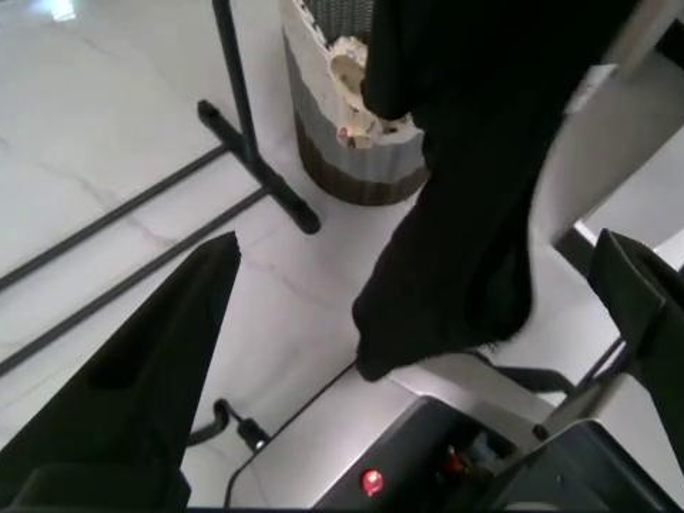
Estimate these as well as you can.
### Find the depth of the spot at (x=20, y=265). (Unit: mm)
913 millimeters

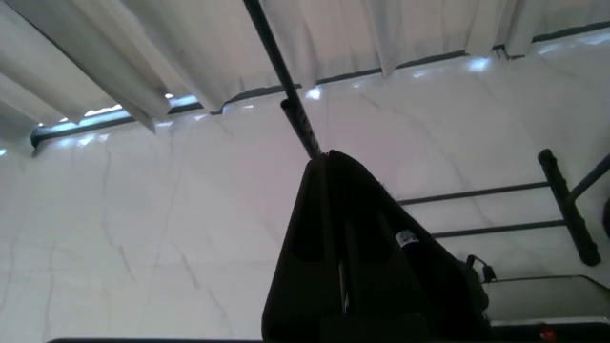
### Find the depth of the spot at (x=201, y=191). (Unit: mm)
1512 millimeters

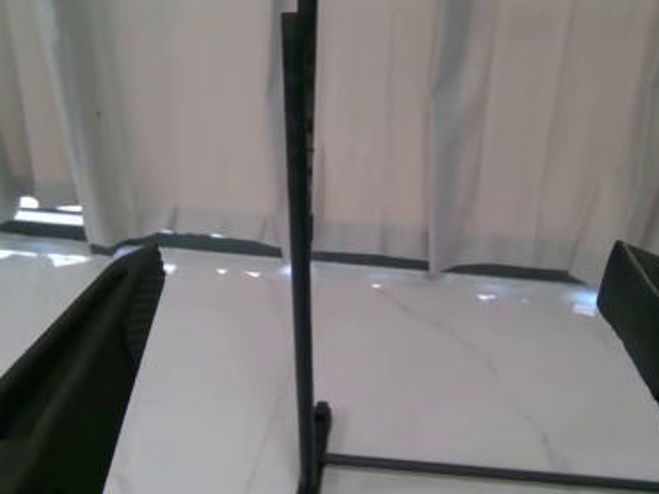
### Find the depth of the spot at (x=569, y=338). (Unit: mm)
1342 millimeters

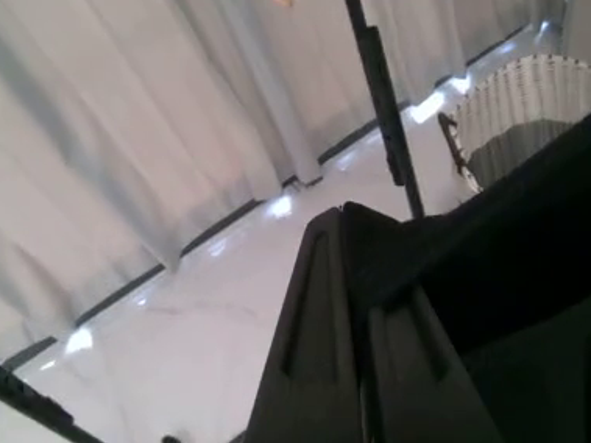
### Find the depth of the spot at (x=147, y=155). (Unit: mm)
1530 millimeters

